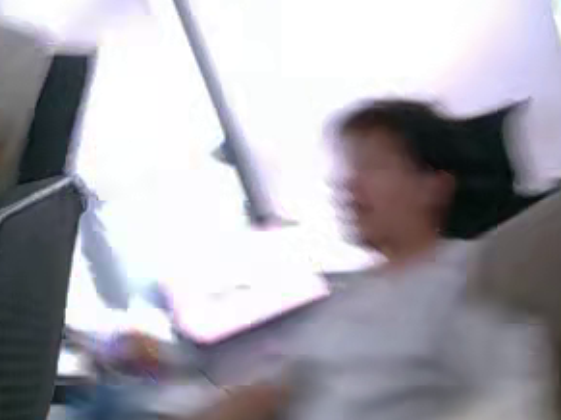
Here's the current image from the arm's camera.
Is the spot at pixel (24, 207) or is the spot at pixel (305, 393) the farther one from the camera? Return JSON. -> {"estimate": "spot at pixel (305, 393)"}
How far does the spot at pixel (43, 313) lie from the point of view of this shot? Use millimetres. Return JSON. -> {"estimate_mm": 90}
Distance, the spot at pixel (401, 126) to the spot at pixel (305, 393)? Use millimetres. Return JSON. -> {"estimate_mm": 373}
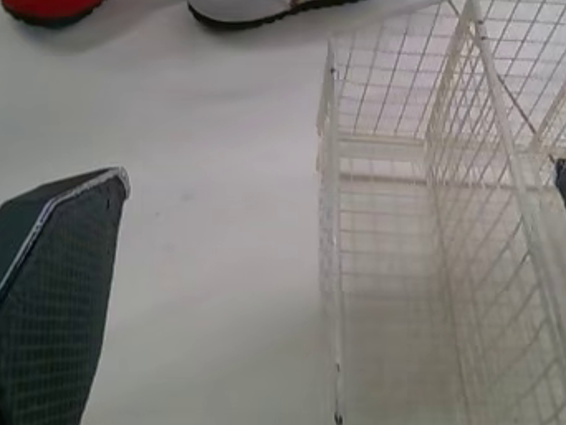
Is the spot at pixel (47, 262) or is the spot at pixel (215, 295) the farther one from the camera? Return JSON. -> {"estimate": "spot at pixel (215, 295)"}
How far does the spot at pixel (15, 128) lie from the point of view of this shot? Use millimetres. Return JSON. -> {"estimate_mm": 414}
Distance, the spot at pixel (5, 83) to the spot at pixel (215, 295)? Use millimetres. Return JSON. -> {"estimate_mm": 215}
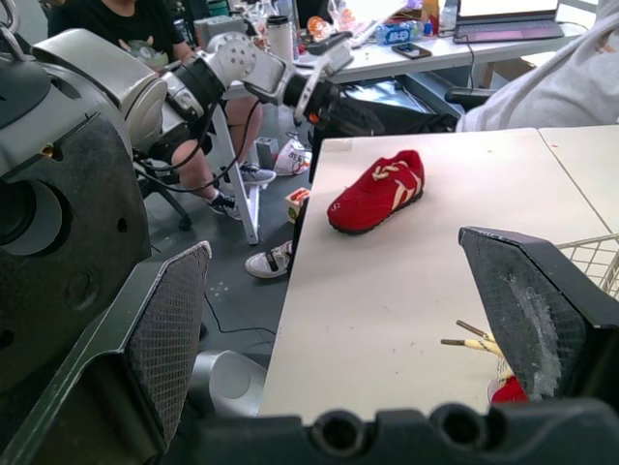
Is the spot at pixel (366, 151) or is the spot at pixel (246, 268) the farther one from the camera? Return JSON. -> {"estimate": "spot at pixel (246, 268)"}
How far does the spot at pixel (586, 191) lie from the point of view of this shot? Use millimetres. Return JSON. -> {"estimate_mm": 533}
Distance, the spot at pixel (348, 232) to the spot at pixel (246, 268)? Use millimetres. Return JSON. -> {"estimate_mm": 1091}
